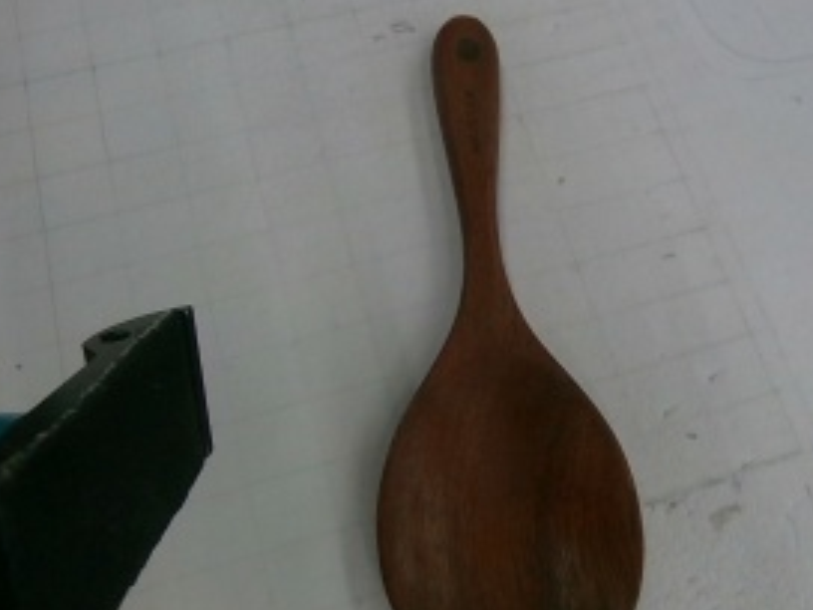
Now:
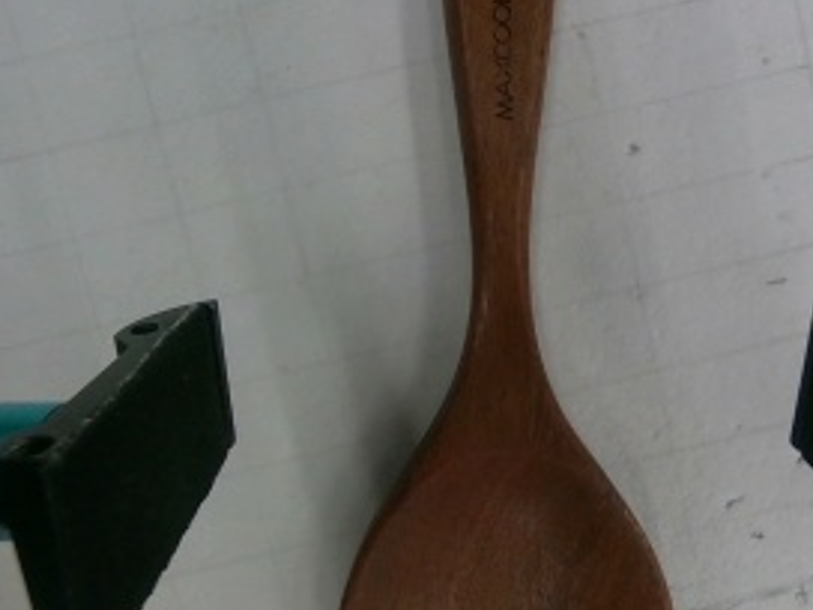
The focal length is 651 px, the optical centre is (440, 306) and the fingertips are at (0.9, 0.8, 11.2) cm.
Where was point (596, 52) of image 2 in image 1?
[530, 128]
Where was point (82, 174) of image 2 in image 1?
[209, 207]
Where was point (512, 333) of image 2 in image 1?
[490, 278]
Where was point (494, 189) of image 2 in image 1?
[473, 191]
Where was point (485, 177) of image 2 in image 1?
[467, 185]
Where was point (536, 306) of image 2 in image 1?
[508, 273]
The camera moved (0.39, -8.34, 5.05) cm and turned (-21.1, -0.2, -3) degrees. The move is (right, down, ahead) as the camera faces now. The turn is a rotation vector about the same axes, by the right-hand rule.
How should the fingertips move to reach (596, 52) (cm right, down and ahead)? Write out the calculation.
Match in image 1: (530, 128)
Lens distortion: small
Corrected for the turn = (530, 128) rotated by (21.1, 0.2, 3) degrees = (568, -167)
Shift in y = -167 - 52 = -219 px
Pixels from centre = -167 - 306 = -473 px
Depth = (focal length * move down - pixels from centre * move ahead) / shift = (651 * (-8.34) - (-473) * 5.05) / (-219) = (-5429.34 - (-2388.65)) / (-219) = -3040.69 / (-219) = 13.9 cm
Right of the camera = (x - centre x) * depth / focal length = (596 - 440) * 13.9 / 651 = 3.3 cm
Down from the camera = (y - centre y) * depth / focal length = (52 - 306) * 13.9 / 651 = -5.4 cm
From the fingertips = (right, down, depth) - fingertips = (3.3, -5.4, 13.9) - (0.9, 0.8, 11.2) = (2.4, -6.2, 2.7) cm
Would closing now pinch that exact spot? no
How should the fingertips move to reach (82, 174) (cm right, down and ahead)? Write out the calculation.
Match in image 1: (209, 207)
Lens distortion: small
Corrected for the turn = (209, 207) rotated by (21.1, 0.2, 3) degrees = (192, -80)
Shift in y = -80 - 174 = -254 px
Pixels from centre = -80 - 306 = -386 px
Depth = (focal length * move down - pixels from centre * move ahead) / shift = (651 * (-8.34) - (-386) * 5.05) / (-254) = (-5429.34 - (-1949.3)) / (-254) = -3480.04 / (-254) = 13.7 cm
Right of the camera = (x - centre x) * depth / focal length = (82 - 440) * 13.7 / 651 = -7.5 cm
Down from the camera = (y - centre y) * depth / focal length = (174 - 306) * 13.7 / 651 = -2.8 cm
From the fingertips = (right, down, depth) - fingertips = (-7.5, -2.8, 13.7) - (0.9, 0.8, 11.2) = (-8.4, -3.6, 2.5) cm
Would closing now pinch that exact spot? no
